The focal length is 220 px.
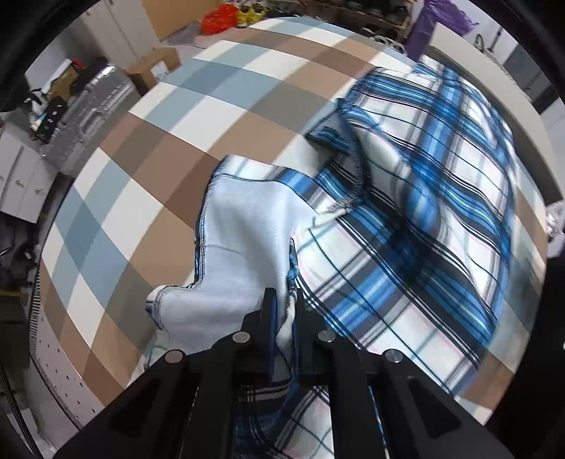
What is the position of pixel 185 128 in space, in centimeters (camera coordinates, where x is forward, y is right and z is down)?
(21.4, -11.3, -13.0)

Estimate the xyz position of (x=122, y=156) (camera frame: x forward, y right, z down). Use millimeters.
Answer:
(208, -206, -107)

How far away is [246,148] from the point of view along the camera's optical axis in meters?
0.21

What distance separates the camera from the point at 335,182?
7.38 inches

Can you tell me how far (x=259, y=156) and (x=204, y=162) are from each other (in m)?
0.06

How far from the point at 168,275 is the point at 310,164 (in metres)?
0.17

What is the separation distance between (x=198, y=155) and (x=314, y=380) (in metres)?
0.22

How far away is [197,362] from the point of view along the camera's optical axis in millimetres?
71

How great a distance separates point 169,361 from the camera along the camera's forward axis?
0.07 meters

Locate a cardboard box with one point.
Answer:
(155, 67)

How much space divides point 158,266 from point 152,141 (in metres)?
0.15

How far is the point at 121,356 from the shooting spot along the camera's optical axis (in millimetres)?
162

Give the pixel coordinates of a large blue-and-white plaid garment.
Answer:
(406, 219)

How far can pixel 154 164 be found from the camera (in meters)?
0.20

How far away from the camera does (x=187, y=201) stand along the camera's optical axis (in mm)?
194

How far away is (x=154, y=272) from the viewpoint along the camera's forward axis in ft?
0.59
